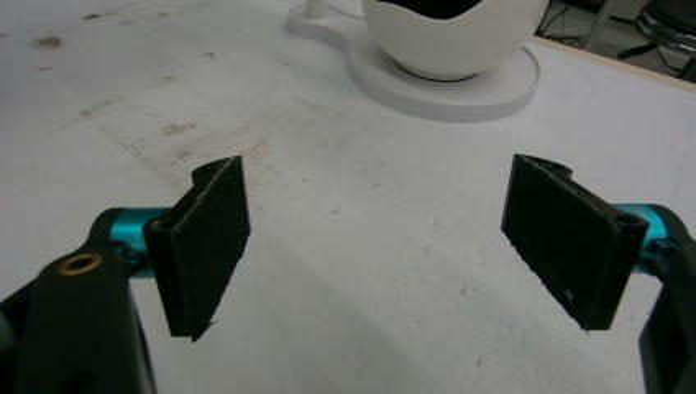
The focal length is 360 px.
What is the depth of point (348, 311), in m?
0.163
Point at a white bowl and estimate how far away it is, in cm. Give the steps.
Pixel: (445, 50)
Endpoints: (375, 40), (527, 40)
Size in the image = 527 - 375 = 152 px
Real size: about 10.7 cm
Distance from the camera = focal length * real size / size in the image = 360 * 10.7 / 152 = 25.3 cm
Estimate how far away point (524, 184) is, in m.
0.101
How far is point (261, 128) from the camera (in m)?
0.256
